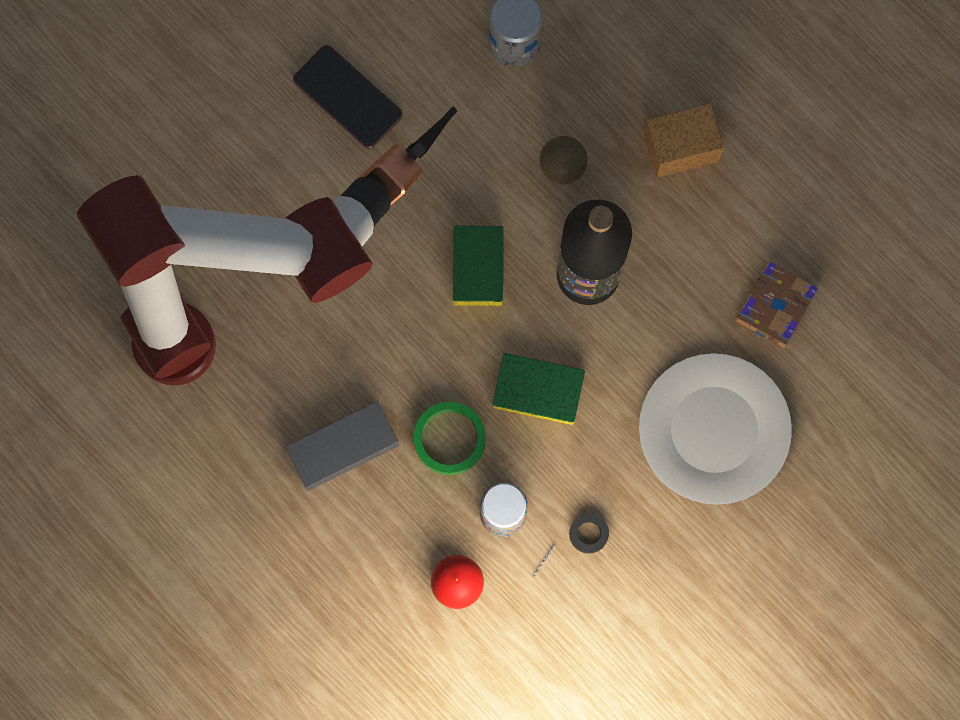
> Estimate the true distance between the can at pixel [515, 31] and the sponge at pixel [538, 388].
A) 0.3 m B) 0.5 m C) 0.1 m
B) 0.5 m
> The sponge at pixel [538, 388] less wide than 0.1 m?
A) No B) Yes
B) Yes
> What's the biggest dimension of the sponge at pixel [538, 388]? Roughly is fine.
0.1 m.
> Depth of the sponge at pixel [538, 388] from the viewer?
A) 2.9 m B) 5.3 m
A) 2.9 m
